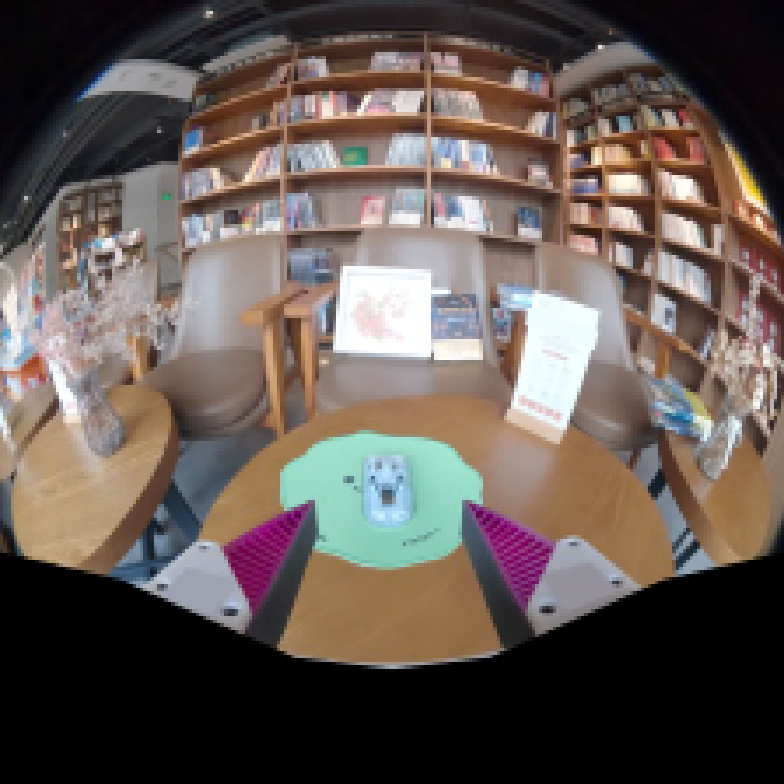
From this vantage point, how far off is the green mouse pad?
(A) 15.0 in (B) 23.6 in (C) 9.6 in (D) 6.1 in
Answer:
(A) 15.0 in
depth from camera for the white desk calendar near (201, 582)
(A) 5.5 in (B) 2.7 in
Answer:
(B) 2.7 in
